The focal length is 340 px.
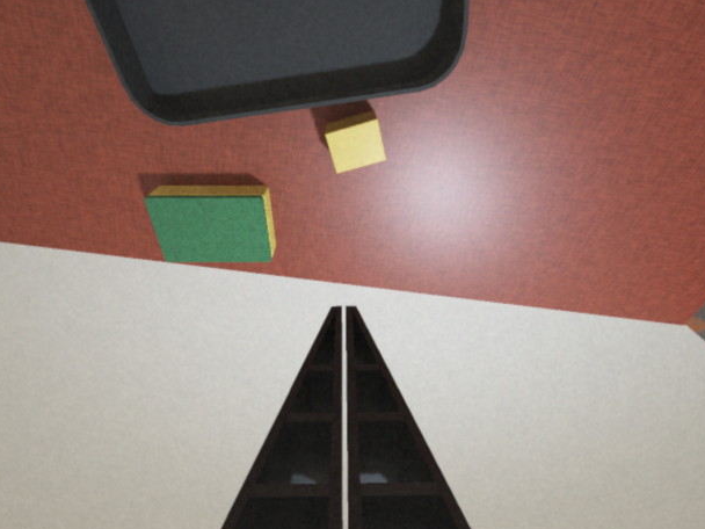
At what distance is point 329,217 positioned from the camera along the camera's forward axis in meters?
0.372

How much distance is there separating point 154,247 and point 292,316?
1.108 m

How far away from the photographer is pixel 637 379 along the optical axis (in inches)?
68.93

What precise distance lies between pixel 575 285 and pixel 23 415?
2.613 m

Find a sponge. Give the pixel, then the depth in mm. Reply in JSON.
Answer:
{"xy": [212, 223], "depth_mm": 337}

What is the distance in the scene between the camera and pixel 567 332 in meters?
1.555

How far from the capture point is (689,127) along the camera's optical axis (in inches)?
12.97

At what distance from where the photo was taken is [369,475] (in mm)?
72

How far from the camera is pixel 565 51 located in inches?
11.53

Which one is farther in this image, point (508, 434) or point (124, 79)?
point (508, 434)

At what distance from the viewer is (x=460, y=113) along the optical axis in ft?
1.041

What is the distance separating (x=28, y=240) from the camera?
379 millimetres

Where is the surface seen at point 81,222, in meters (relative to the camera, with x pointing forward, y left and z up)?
(0.368, 0.295, 0.046)

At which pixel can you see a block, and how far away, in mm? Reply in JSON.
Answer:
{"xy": [355, 142], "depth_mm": 289}

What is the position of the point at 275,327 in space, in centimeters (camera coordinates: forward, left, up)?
(150.4, 34.2, -27.9)

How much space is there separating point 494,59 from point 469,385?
1.722m

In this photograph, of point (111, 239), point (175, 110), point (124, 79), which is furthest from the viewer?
point (111, 239)

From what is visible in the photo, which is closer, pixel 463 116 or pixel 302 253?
pixel 463 116

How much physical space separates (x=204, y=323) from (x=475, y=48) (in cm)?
147.2
